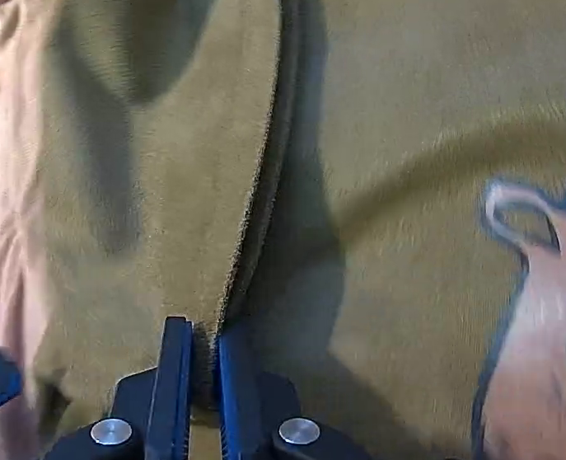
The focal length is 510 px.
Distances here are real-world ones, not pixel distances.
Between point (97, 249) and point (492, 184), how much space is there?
11.2 cm

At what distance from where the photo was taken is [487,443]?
103mm

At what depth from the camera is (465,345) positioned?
10.9 centimetres

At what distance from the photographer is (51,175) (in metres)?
0.161

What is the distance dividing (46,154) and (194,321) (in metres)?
0.083

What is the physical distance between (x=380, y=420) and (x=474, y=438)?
0.88 inches

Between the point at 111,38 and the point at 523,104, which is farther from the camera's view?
the point at 111,38

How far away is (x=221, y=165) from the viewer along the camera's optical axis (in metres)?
0.141

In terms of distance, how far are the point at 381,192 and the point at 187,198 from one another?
54mm

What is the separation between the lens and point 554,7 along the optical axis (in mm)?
109

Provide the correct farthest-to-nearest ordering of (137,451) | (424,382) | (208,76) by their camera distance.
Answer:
(208,76) > (424,382) > (137,451)

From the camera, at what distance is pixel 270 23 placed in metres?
0.145

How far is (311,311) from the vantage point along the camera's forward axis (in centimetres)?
12.7

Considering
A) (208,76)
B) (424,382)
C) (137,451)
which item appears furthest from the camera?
(208,76)

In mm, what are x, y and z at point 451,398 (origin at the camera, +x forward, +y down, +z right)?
(108, 37, 38)

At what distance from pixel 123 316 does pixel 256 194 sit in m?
0.051

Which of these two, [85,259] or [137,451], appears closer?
[137,451]

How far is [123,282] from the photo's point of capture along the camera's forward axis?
0.145 metres

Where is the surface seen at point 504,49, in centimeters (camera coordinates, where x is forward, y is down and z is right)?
(11.5, -4.2, 5.5)

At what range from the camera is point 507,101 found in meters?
0.111

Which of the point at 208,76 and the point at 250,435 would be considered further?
the point at 208,76

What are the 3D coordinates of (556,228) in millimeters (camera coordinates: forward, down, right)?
(104, 1, 60)

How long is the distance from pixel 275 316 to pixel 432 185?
4.9 centimetres
